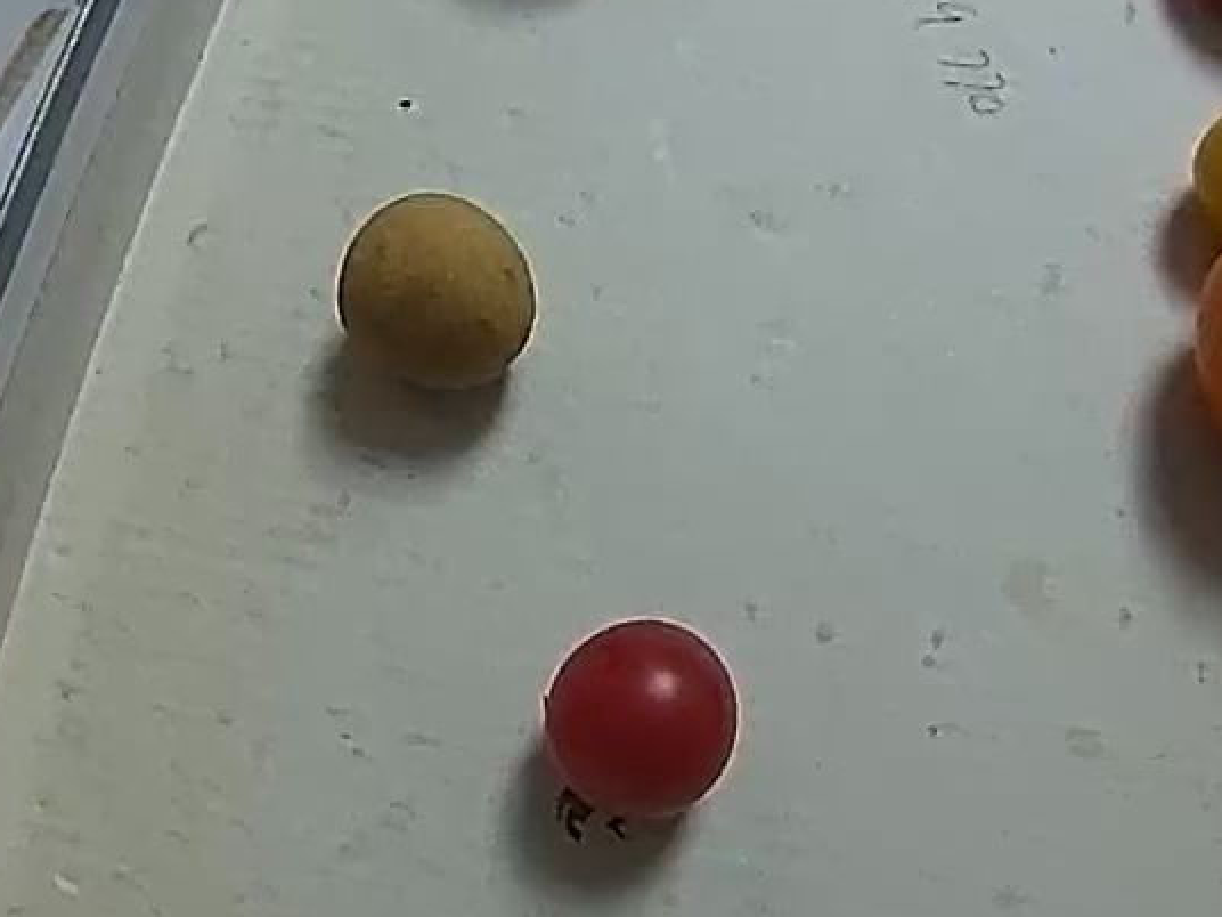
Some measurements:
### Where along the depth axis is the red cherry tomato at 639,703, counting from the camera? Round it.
0.16 m.

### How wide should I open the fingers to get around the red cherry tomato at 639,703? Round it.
0.02 m.

